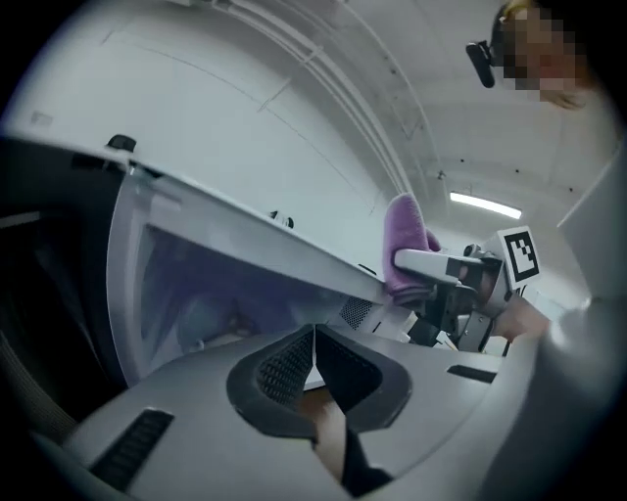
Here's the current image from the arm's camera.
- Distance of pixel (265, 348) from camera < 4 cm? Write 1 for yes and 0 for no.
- 0
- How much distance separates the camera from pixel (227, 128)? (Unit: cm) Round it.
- 118 cm
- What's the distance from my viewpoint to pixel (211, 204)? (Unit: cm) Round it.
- 7 cm
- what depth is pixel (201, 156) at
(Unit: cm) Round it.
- 115 cm
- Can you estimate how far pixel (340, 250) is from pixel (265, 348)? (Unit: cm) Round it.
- 267 cm
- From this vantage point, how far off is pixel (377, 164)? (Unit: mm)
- 2513 mm
